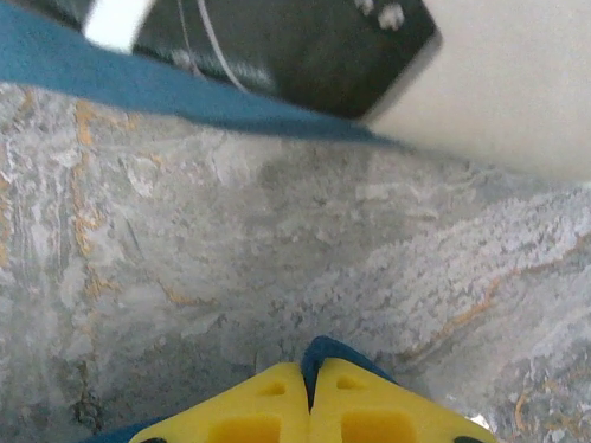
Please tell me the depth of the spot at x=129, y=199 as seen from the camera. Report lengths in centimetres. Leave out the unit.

14.9

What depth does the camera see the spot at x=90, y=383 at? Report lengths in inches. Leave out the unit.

6.3

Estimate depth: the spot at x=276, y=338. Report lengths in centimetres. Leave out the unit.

15.3

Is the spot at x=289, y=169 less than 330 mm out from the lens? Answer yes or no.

yes

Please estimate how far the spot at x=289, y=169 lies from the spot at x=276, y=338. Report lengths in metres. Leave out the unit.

0.055

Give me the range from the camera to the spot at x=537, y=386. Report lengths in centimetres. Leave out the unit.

15.1

